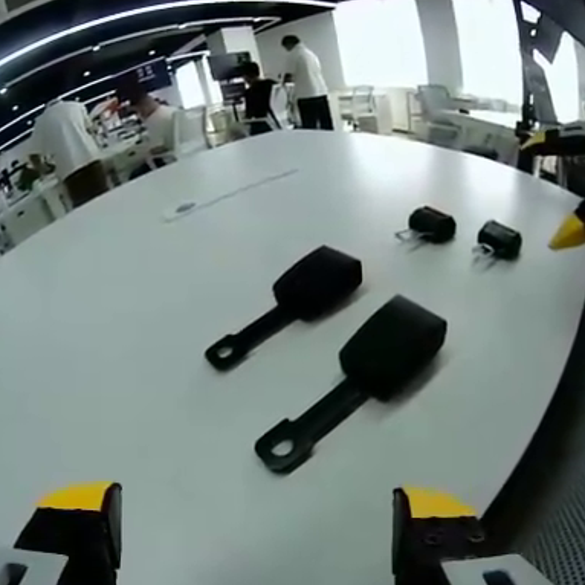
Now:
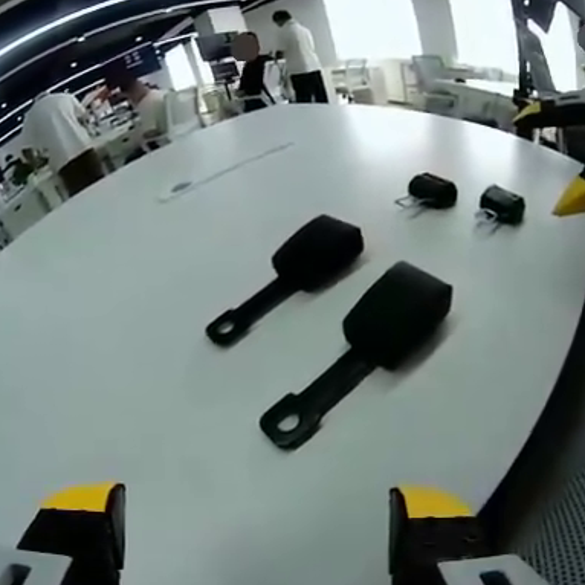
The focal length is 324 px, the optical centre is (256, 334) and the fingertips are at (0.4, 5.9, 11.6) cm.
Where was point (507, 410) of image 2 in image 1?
[497, 440]
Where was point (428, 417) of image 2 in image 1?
[419, 446]
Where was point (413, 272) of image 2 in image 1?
[409, 307]
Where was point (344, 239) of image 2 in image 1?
[344, 271]
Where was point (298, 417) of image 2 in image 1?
[292, 443]
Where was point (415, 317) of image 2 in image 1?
[409, 351]
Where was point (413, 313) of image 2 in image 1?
[407, 347]
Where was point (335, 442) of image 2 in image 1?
[328, 467]
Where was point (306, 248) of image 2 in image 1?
[306, 278]
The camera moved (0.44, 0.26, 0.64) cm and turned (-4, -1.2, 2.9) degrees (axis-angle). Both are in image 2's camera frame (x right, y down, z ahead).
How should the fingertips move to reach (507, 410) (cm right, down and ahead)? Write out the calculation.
In image 1: (497, 440)
Lens distortion: too large to triangulate
Depth by eye ≈ 15.1 cm
Right of the camera ≈ 15.4 cm
Down from the camera ≈ 4.6 cm
From the fingertips = (right, down, depth) - fingertips = (15.4, 4.6, 15.1) - (0.4, 5.9, 11.6) = (15.0, -1.3, 3.5) cm
Between the fingers? no
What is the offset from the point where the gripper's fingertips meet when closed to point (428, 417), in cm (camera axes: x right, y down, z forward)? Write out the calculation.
In image 1: (419, 446)
Lens distortion: too large to triangulate
Depth by eye ≈ 16.6 cm
Right of the camera ≈ 10.0 cm
Down from the camera ≈ 4.8 cm
From the fingertips = (right, down, depth) - fingertips = (10.0, 4.8, 16.6) - (0.4, 5.9, 11.6) = (9.6, -1.1, 5.0) cm
Between the fingers? no
